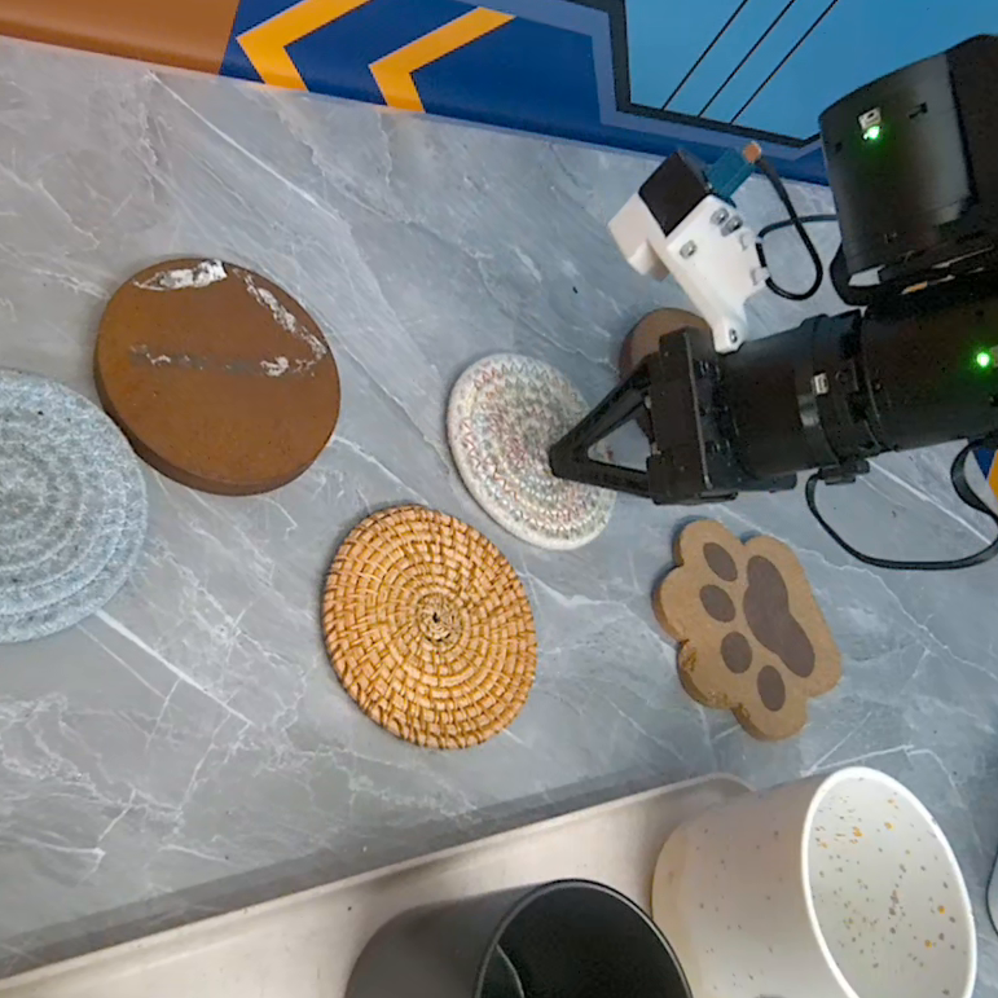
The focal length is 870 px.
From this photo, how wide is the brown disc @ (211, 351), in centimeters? about 10.7 cm
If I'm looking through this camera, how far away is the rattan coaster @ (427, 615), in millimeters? about 392 mm
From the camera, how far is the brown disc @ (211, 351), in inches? about 15.3 in
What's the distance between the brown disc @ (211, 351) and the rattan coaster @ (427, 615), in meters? about 0.146 m
